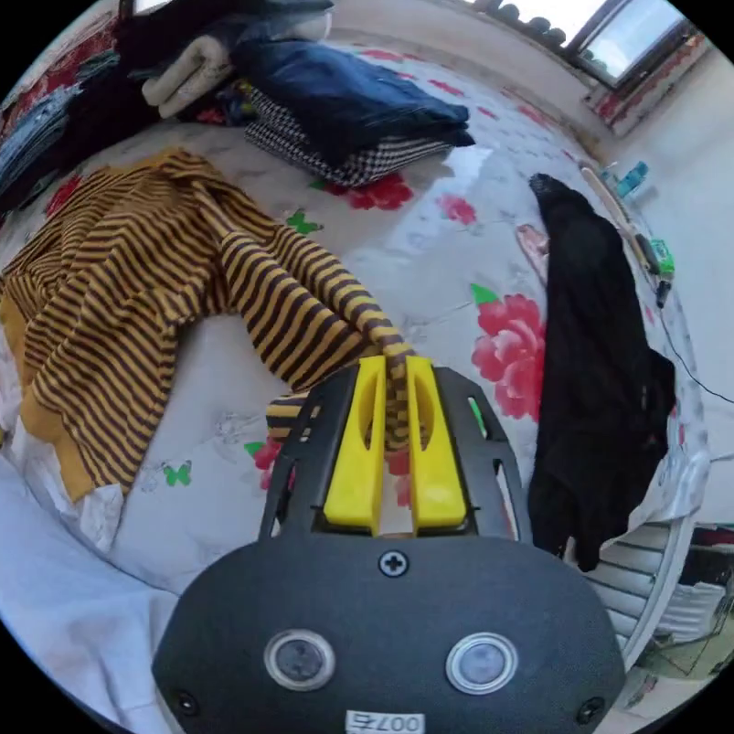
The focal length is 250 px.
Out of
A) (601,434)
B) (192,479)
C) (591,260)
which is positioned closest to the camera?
(192,479)

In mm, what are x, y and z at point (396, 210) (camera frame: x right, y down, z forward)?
(47, -266, 386)

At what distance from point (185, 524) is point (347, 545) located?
0.312 m

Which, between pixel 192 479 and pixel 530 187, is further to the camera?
pixel 530 187

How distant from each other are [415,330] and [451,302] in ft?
0.267

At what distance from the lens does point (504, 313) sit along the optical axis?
15.22 inches

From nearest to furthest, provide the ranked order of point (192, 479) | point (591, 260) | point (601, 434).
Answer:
point (192, 479) → point (601, 434) → point (591, 260)

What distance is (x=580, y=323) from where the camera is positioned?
0.396 metres

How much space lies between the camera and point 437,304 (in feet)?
1.185

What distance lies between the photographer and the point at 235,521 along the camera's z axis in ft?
0.801

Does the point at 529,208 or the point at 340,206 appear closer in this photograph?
the point at 340,206

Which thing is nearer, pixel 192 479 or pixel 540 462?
pixel 192 479

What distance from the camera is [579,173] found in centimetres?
67.3

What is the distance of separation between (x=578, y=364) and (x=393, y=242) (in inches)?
15.72

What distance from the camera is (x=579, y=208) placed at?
463 mm

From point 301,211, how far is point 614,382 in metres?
0.652

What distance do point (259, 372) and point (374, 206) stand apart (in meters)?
0.321

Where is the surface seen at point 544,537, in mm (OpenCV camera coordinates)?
(274, 271, 288)

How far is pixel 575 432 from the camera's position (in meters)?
0.329

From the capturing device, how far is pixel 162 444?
0.795 ft

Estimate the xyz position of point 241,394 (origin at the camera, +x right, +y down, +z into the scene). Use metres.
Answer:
(-0.147, 0.032, 0.280)

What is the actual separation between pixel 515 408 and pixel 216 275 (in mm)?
467

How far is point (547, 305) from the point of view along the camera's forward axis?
1.355 ft
